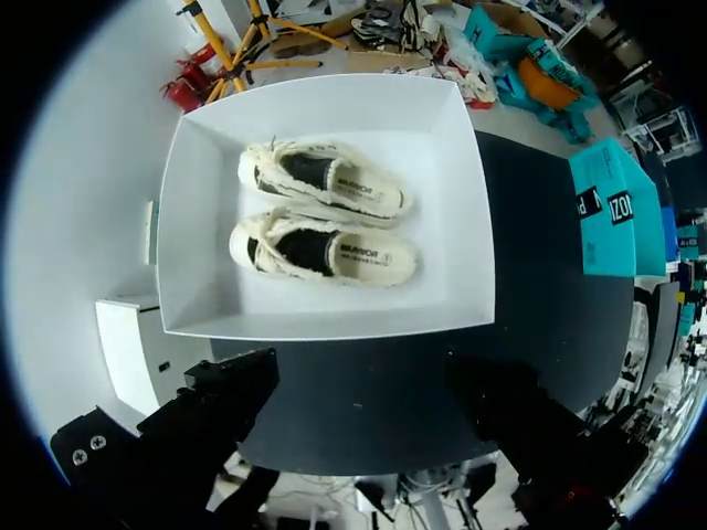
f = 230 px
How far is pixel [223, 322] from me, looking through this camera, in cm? I'd estimate 27.8 cm.
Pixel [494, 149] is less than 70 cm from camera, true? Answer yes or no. yes
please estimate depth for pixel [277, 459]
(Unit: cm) Pixel [277, 459] sits about 34.7 cm away.
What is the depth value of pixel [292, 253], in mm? Somewhere near 272 mm.
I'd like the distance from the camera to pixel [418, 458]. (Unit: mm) Maybe 348 mm.
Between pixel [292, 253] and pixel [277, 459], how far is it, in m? Estimated: 0.432 m.
